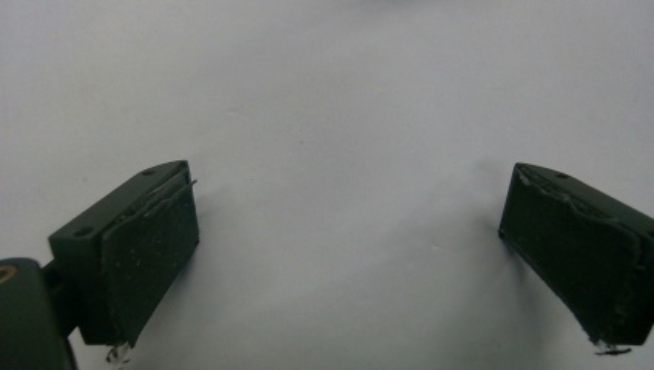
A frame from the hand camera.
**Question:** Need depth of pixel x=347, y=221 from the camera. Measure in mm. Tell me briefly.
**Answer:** The range from the camera to pixel x=347, y=221 is 96 mm.

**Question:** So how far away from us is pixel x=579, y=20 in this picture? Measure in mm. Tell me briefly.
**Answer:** Pixel x=579, y=20 appears at a camera distance of 133 mm.

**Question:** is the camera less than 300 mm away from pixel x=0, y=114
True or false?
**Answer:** true

